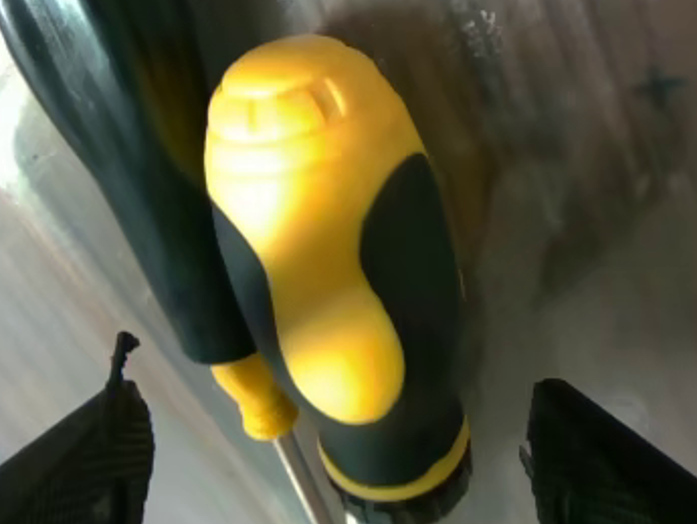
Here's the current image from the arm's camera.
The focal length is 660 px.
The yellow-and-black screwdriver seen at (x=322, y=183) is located 1.6 in from the end effector's fingertips.
